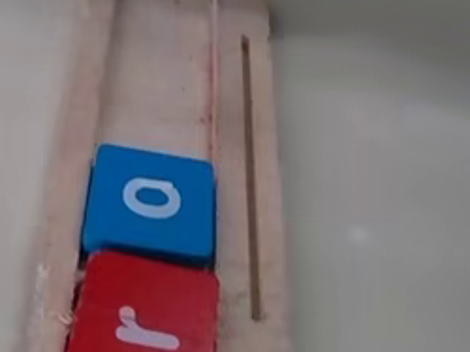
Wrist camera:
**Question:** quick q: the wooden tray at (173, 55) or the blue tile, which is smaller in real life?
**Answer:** the blue tile

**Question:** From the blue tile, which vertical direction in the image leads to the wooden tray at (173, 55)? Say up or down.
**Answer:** up

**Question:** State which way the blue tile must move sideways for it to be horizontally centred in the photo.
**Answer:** right

